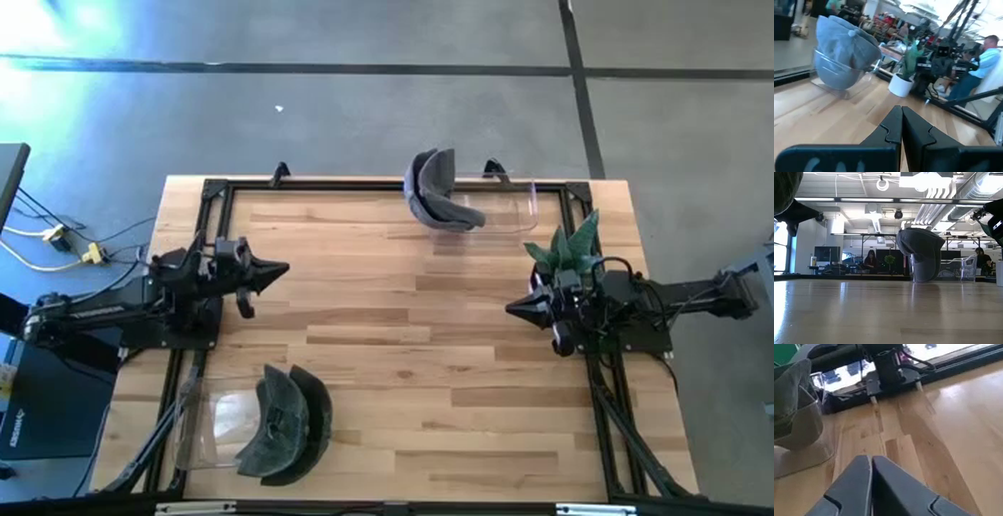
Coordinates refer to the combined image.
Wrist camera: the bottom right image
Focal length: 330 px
[request] Can you tell me which is farther away, the table @ (x=868, y=437) or pixel (x=852, y=401)?
[reply] Pixel (x=852, y=401)
[request] what depth is pixel (x=785, y=444) at
[reply] About 54.2 centimetres
[request] Distance of pixel (x=904, y=371) from the lens?
[reply] About 82.2 centimetres
[request] If I'm looking through this camera, how far away is pixel (x=990, y=416)?
[reply] About 54.3 centimetres
[request] Taking depth into account, what's the distance between the table @ (x=868, y=437) and pixel (x=851, y=434)?
[reply] About 4.7 centimetres
[request] whats closer to the camera pixel (x=837, y=419) or pixel (x=916, y=421)
[reply] Pixel (x=916, y=421)
